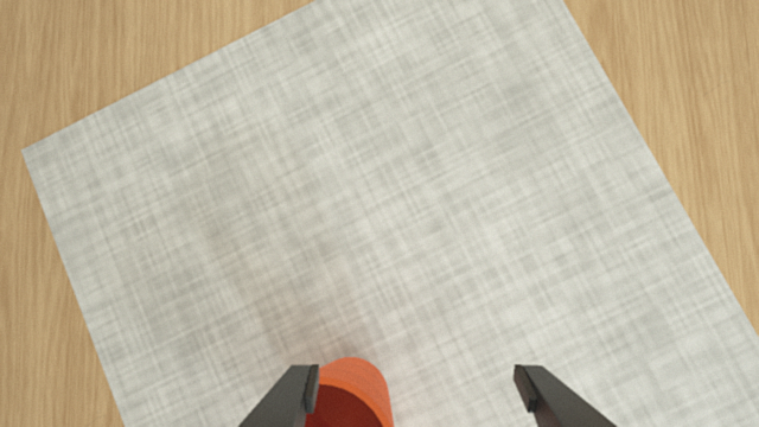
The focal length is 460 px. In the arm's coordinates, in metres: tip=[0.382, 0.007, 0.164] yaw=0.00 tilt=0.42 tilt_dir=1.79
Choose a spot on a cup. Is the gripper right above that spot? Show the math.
Cup: at (346, 405)
Where the gripper would land: (418, 312)
Error right in the picture: about -0.043 m
Error up in the picture: about -0.054 m
Picture right, in the arm's axes = (cos(yaw), sin(yaw)) = (cos(0.00), sin(0.00)) = (1.000, 0.000)
Picture up, in the arm's axes = (-sin(yaw), cos(yaw)) = (0.000, 1.000)
Move = error right * picture right + error up * picture up = -0.043 * (1.000, 0.000) + (-0.054) * (0.000, 1.000) = (-0.043, -0.054) m
New position = tip + move = (0.382, 0.007) + (-0.043, -0.054) = (0.339, -0.047) m
Length of the move = sqrt((-0.043)^2 + (-0.054)^2) = 0.069 m
Lined up (within 0.02 m)? 0.069 >= 0.02, so no
